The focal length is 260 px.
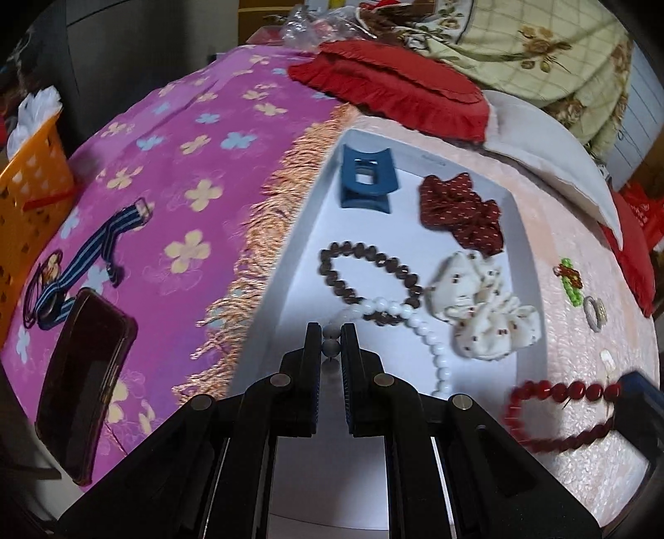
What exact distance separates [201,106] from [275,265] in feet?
1.134

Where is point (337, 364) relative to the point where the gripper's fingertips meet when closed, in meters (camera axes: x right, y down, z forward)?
(0.006, 0.023, 0.022)

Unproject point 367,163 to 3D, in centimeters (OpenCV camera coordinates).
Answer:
(3.9, -10.6, 23.0)

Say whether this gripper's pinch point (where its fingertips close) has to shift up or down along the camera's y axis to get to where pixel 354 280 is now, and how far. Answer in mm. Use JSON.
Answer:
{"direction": "up", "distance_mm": 29}

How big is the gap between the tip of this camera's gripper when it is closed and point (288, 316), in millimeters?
42

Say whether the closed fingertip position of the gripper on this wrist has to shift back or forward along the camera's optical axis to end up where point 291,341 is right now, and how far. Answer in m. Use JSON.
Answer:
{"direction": "forward", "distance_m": 0.025}

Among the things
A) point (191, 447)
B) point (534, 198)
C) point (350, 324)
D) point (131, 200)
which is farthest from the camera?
point (534, 198)

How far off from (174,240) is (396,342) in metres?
0.192

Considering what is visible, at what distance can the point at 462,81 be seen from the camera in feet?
1.031

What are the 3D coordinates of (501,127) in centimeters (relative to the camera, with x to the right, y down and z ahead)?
(30.4, -25.4, 31.6)

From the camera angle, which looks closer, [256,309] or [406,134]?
[256,309]

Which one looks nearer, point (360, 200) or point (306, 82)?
point (360, 200)

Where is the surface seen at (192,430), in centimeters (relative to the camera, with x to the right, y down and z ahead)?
(-3.8, 4.4, 5.4)

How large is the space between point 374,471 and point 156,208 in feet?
0.910

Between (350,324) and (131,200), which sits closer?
(350,324)

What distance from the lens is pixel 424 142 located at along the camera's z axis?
1.013 ft

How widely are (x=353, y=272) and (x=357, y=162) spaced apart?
0.380ft

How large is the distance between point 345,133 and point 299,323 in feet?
0.622

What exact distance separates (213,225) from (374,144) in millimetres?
183

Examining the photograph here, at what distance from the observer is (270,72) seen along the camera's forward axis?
376mm

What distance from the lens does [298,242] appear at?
175mm

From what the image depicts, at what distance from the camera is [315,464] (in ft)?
0.391

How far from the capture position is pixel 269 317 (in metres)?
0.146

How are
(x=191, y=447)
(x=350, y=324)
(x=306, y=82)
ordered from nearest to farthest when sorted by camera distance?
(x=191, y=447) → (x=350, y=324) → (x=306, y=82)

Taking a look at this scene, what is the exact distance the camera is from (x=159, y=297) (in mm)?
162

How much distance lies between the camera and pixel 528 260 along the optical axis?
0.632ft

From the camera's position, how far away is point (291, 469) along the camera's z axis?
116mm
